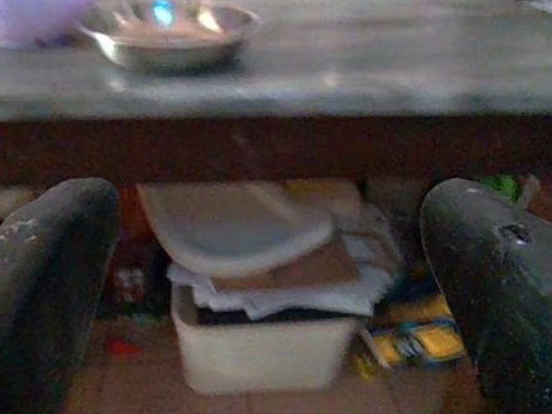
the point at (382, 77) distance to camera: 14 in
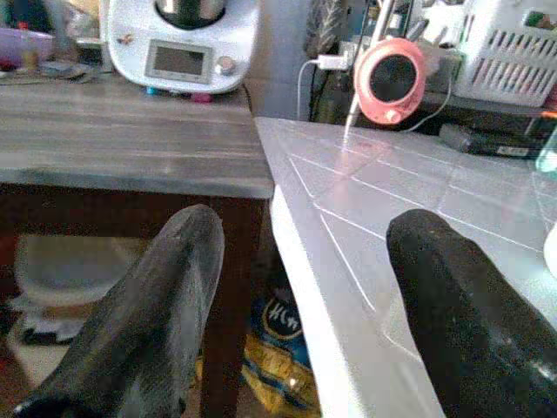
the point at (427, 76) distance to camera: 26 in
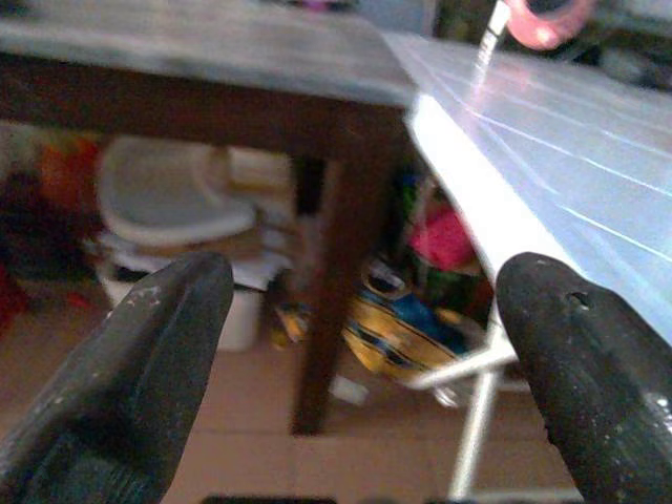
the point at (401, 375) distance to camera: 34 in
